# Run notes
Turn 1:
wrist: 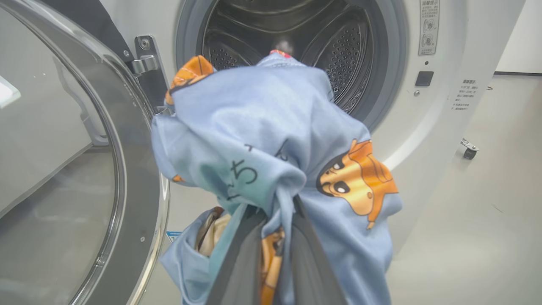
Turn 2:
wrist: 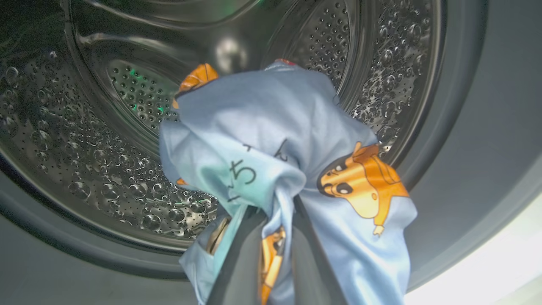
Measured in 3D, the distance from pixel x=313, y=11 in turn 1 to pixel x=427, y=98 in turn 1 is 15.1 inches.
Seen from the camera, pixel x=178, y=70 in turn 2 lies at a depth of 14.3 inches.
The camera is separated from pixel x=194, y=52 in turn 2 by 13.8 inches.
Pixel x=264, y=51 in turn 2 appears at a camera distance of 14.2 inches.
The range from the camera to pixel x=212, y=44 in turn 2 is 13.6 inches.
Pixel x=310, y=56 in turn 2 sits 15.1 inches from the camera.
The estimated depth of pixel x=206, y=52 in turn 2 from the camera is 13.9 inches.
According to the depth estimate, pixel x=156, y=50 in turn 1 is 11.3 inches from the camera.
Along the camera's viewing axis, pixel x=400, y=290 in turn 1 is 20.8 inches out.
